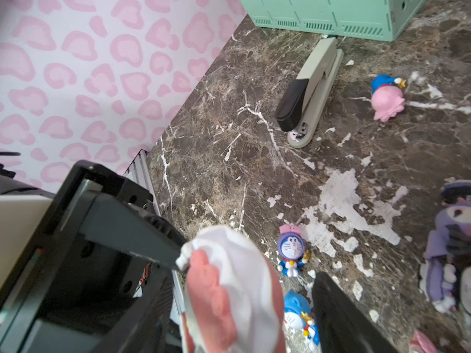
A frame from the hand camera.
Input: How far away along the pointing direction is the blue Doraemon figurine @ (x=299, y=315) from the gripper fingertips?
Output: I'd say 2.4 in.
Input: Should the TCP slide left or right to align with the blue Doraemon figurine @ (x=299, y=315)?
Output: Right, that's it.
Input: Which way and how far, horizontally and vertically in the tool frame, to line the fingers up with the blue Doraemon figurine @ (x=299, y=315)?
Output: Move 2.2 in to the right and 4.9 in down.
